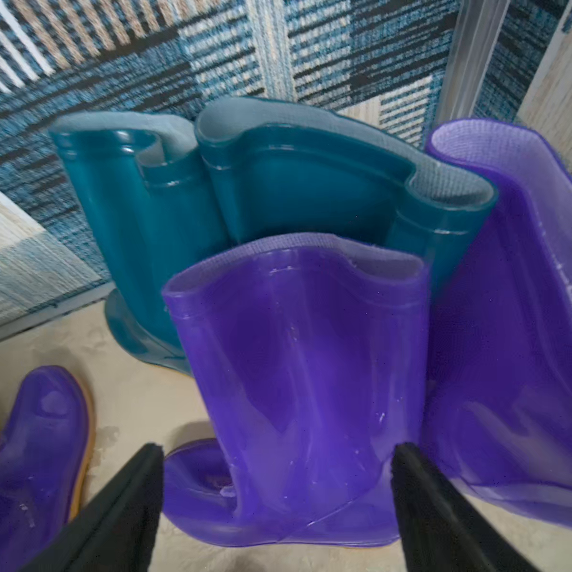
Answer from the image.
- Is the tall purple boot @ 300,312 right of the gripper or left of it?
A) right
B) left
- A) right
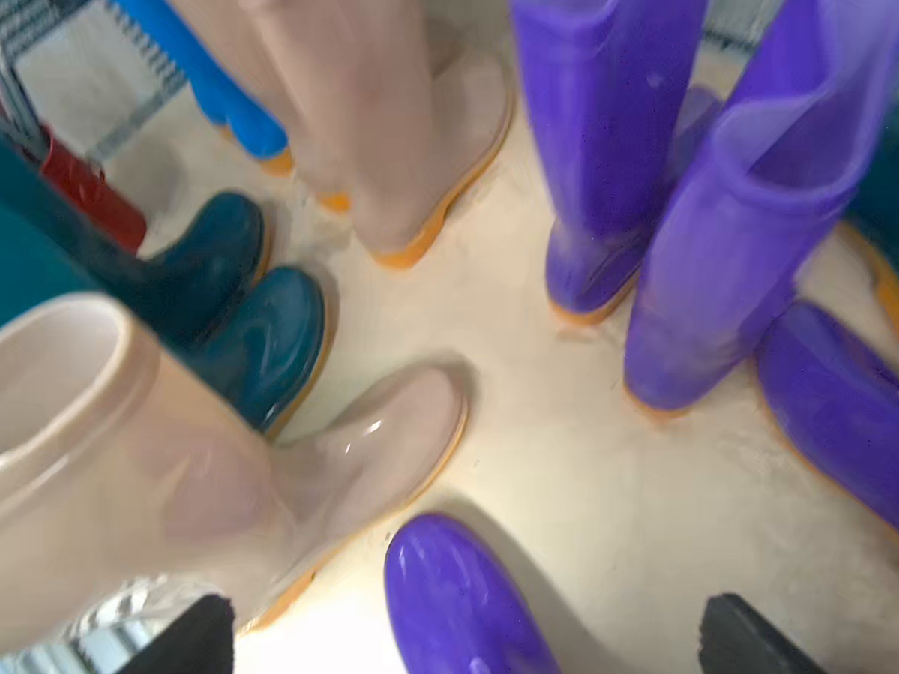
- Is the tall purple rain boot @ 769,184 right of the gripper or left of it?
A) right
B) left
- A) right
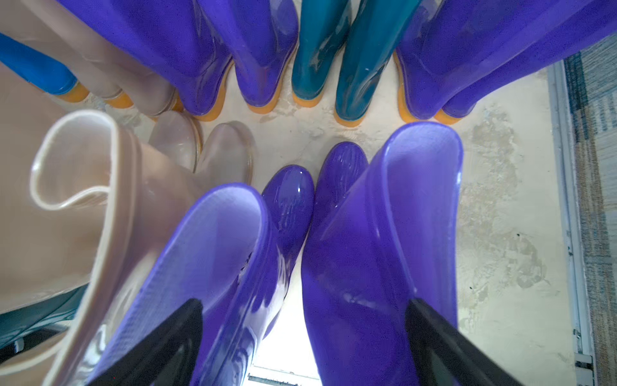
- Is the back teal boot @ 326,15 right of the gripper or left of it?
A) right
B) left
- A) right
